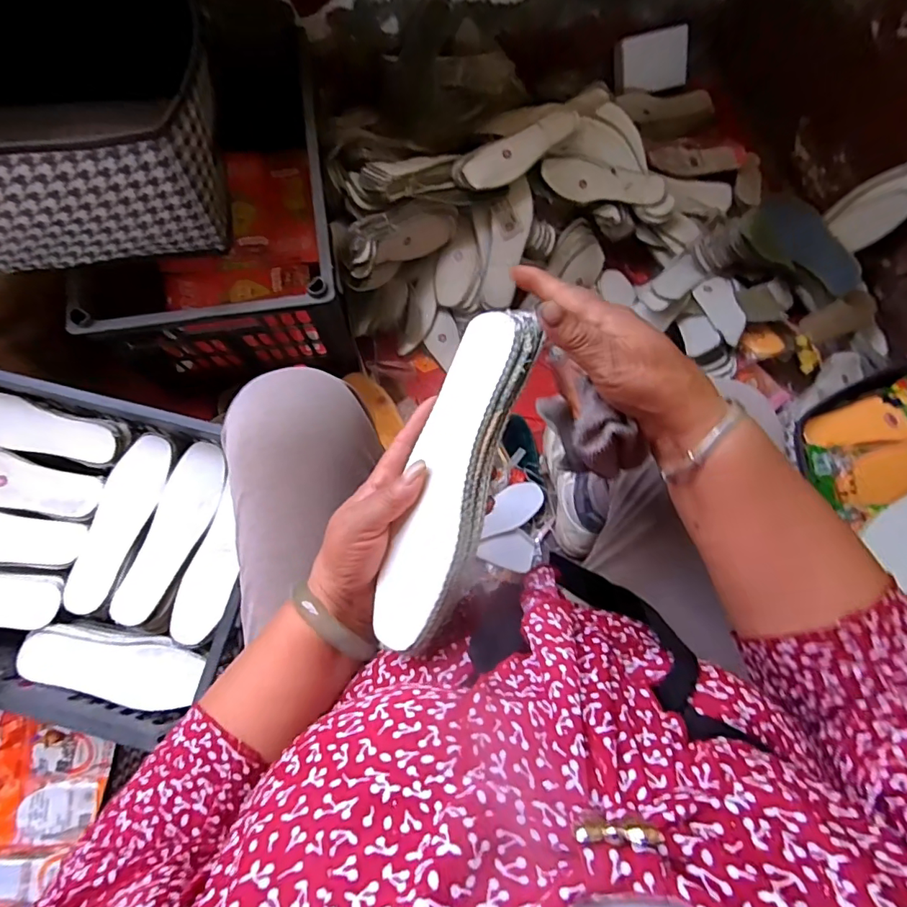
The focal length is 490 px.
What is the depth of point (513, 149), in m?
0.808
